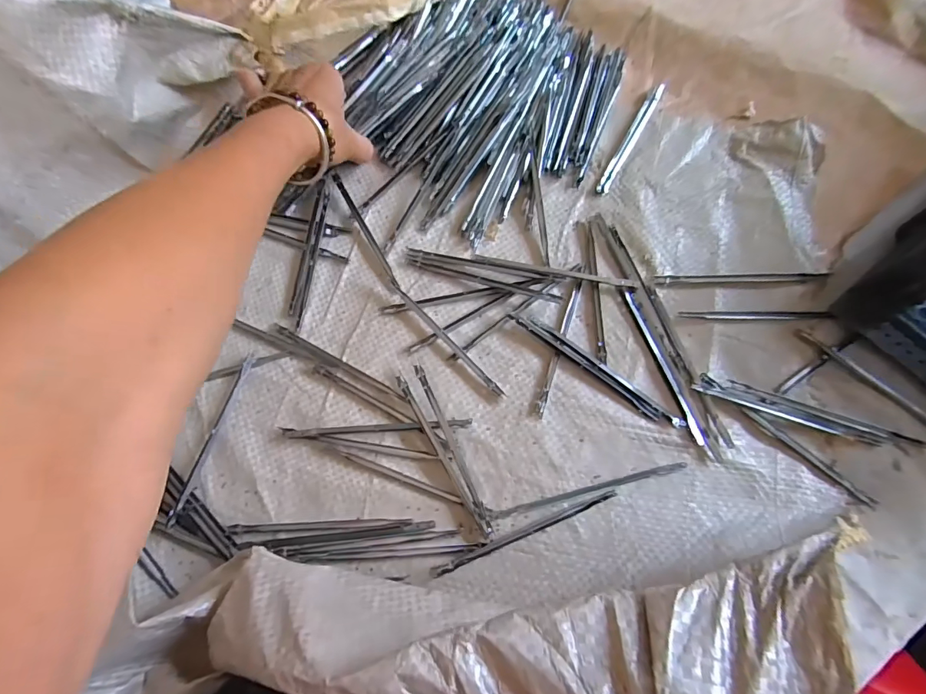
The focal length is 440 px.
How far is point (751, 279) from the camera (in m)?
0.336
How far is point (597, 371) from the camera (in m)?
0.321
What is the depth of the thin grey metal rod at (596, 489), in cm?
30.0
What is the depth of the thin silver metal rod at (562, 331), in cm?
33.5
